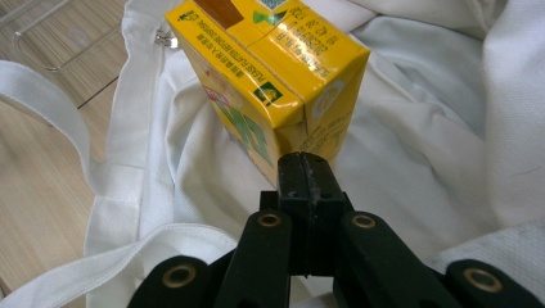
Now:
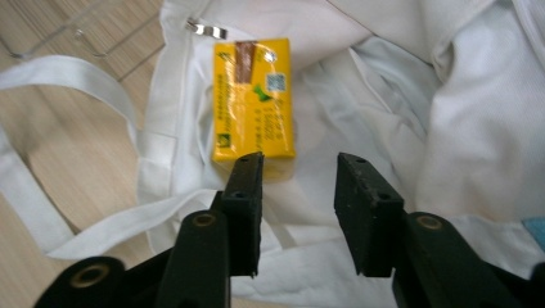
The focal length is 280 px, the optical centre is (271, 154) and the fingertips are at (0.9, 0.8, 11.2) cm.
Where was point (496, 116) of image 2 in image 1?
out of view
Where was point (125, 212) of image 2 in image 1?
[62, 266]
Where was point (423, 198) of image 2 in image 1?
[504, 198]
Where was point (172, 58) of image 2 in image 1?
[140, 74]
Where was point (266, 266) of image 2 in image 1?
out of view
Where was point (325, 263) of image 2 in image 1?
out of view
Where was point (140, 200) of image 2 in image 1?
[89, 251]
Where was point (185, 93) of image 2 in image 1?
[154, 110]
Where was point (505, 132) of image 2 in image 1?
out of view
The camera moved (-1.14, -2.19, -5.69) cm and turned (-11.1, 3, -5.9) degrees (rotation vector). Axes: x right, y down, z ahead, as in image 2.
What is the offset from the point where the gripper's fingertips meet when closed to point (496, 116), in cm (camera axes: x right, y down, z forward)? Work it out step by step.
Match in image 1: out of view, so can't triangulate
Depth ~ 14.4 cm
Right of the camera = (x - centre x) * depth / focal length = (496 - 271) * 14.4 / 280 = 11.6 cm
Down from the camera = (y - centre y) * depth / focal length = (116 - 154) * 14.4 / 280 = -2.0 cm
Offset = (right, down, depth) - fingertips = (11.6, -2.0, 14.4) - (0.9, 0.8, 11.2) = (10.7, -2.8, 3.2) cm
Is that point where the fingertips would close? no
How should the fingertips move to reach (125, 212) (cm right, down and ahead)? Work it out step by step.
Match in image 1: (62, 266)
Lens distortion: small
With the camera's turn undone = (62, 266) rotated by (11.1, -3, 5.9) degrees = (42, 188)
Parallax in x = 42 - 125 = -83 px
Pixels from centre = 42 - 271 = -229 px
Depth = (focal length * move right - pixels from centre * move ahead) / parallax = (280 * (-1.14) - (-229) * (-5.69)) / (-83) = (-319.2 - 1303.01) / (-83) = -1622.21 / (-83) = 19.5 cm
Right of the camera = (x - centre x) * depth / focal length = (125 - 271) * 19.5 / 280 = -10.2 cm
Down from the camera = (y - centre y) * depth / focal length = (212 - 154) * 19.5 / 280 = 4.0 cm
Offset = (right, down, depth) - fingertips = (-10.2, 4.0, 19.5) - (0.9, 0.8, 11.2) = (-11.1, 3.2, 8.3) cm
Is that point where the fingertips would close? no
